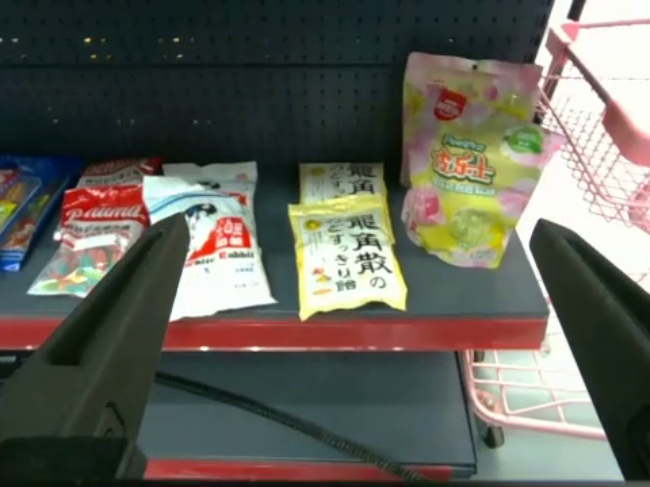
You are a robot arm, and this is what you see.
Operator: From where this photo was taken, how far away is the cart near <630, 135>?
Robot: 0.419 m
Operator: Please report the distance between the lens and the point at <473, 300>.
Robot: 0.533 m
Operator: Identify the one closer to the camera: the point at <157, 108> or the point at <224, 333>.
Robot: the point at <224, 333>
